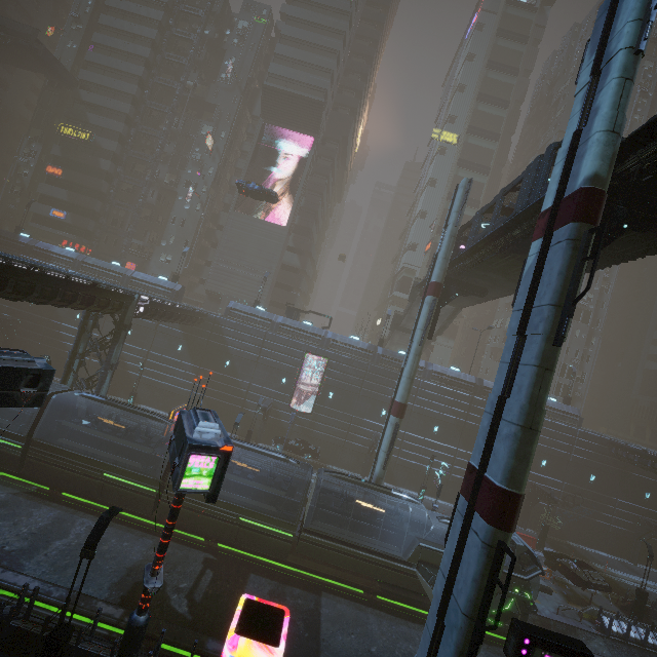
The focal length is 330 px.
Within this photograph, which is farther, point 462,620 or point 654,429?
point 654,429

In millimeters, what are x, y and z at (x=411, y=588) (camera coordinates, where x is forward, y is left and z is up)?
(18672, -4697, -14792)

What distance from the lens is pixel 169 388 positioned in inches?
1442

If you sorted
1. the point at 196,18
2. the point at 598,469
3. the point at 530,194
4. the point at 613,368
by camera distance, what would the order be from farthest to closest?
the point at 613,368 > the point at 196,18 > the point at 598,469 > the point at 530,194

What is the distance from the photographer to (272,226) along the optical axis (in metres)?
48.8

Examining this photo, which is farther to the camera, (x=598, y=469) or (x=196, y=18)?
(x=196, y=18)

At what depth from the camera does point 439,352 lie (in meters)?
56.1

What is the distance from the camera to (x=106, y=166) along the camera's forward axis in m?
47.9

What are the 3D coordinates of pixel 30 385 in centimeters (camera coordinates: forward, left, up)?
(986, 895, -171)

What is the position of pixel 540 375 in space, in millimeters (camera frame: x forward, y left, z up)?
(9344, -6030, -1329)

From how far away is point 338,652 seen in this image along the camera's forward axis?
15477 mm

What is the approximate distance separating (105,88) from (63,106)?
8226 millimetres

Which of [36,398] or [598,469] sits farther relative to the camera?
[598,469]

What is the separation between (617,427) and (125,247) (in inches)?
3499

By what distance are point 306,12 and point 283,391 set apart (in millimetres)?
53645

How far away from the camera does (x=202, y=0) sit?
52.4 m

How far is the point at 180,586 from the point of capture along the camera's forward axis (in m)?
16.3

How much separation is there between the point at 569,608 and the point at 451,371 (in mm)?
20853

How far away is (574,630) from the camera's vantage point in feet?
69.2

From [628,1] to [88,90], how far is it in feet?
212

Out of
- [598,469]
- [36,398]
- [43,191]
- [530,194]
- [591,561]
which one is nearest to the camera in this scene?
[36,398]

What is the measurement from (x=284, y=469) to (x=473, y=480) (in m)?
24.2

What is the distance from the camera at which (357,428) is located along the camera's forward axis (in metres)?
36.3
